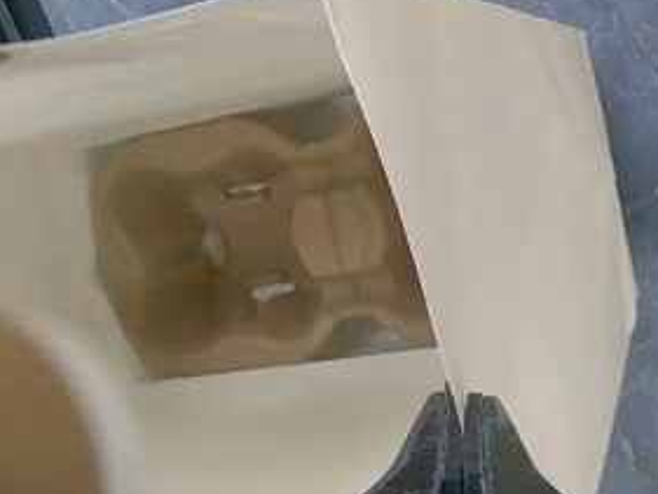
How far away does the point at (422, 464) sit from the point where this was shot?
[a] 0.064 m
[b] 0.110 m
[b]
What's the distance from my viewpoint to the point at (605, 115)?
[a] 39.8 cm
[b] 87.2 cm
[a]
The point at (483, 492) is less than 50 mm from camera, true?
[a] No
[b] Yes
[a]
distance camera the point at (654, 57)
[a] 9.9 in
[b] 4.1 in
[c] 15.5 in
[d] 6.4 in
[c]
